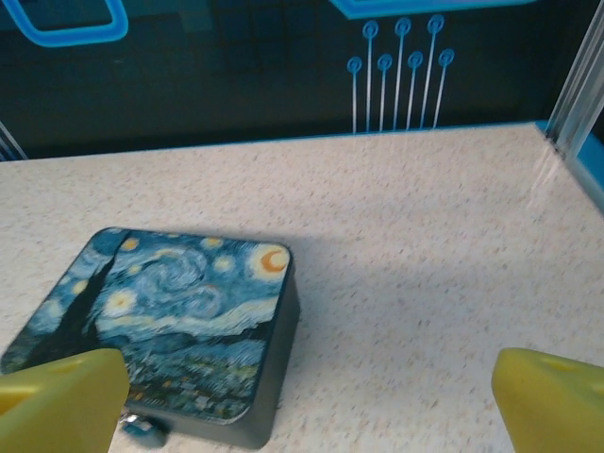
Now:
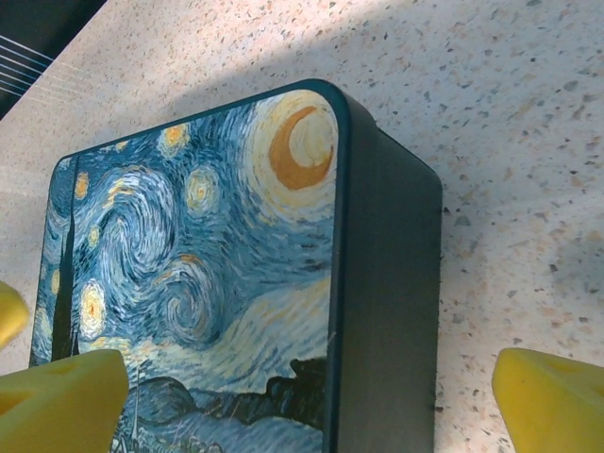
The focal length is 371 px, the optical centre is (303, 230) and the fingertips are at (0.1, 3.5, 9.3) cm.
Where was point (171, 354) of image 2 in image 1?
[187, 322]
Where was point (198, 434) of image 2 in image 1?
[197, 352]
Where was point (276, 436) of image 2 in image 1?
[243, 347]
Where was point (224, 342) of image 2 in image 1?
[223, 317]
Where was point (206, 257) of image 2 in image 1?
[221, 286]
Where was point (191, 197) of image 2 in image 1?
[217, 265]
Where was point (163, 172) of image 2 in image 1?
[203, 252]
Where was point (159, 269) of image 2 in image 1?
[188, 288]
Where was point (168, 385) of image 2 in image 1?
[179, 335]
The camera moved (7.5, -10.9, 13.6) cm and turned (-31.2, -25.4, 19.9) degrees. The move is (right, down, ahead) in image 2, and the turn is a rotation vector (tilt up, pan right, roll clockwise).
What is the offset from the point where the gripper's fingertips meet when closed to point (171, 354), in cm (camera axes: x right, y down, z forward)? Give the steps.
In image 1: (187, 322)
Lens distortion: small
With the camera's turn undone = (187, 322) rotated by (31.2, 25.4, -19.9) degrees = (357, 120)
Parallax in y = 120 - 354 = -234 px
Pixels from centre = 120 - 230 = -110 px
Depth = (focal length * move down - pixels from centre * move ahead) / parallax = (371 * (-10.9) - (-110) * 13.6) / (-234) = (-4043.9 - (-1496)) / (-234) = -2547.9 / (-234) = 10.9 cm
Right of the camera = (x - centre x) * depth / focal length = (171 - 303) * 10.9 / 371 = -3.9 cm
Down from the camera = (y - centre y) * depth / focal length = (354 - 230) * 10.9 / 371 = 3.6 cm
From the fingertips = (right, down, depth) - fingertips = (-3.9, 3.6, 10.9) - (0.1, 3.5, 9.3) = (-4.0, 0.1, 1.6) cm
If I closed now, would that point be between the fingertips? maybe
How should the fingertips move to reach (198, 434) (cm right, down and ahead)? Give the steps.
In image 1: (197, 352)
Lens distortion: small
With the camera's turn undone = (197, 352) rotated by (31.2, 25.4, -19.9) degrees = (377, 143)
Parallax in y = 143 - 434 = -291 px
Pixels from centre = 143 - 230 = -87 px
Depth = (focal length * move down - pixels from centre * move ahead) / parallax = (371 * (-10.9) - (-87) * 13.6) / (-291) = (-4043.9 - (-1183.2)) / (-291) = -2860.7 / (-291) = 9.8 cm
Right of the camera = (x - centre x) * depth / focal length = (198 - 303) * 9.8 / 371 = -2.8 cm
Down from the camera = (y - centre y) * depth / focal length = (434 - 230) * 9.8 / 371 = 5.4 cm
From the fingertips = (right, down, depth) - fingertips = (-2.8, 5.4, 9.8) - (0.1, 3.5, 9.3) = (-2.9, 1.9, 0.5) cm
If I closed now, would that point be between the fingertips? no
